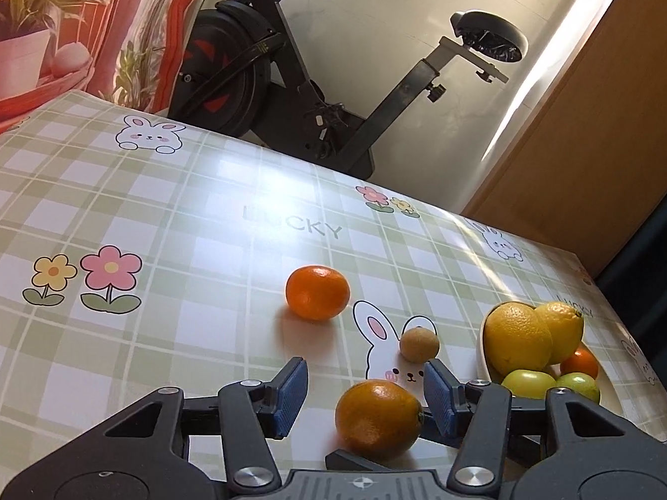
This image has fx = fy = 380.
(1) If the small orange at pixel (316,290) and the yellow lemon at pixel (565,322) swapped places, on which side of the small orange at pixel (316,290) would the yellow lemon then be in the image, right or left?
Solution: left
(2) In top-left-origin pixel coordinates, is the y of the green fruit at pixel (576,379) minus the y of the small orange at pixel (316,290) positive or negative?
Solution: positive
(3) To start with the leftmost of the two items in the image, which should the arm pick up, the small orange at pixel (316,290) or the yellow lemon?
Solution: the small orange
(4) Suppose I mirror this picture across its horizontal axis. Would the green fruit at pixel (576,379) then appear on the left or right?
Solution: right
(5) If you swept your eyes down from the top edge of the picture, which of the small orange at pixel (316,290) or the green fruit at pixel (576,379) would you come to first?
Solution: the small orange
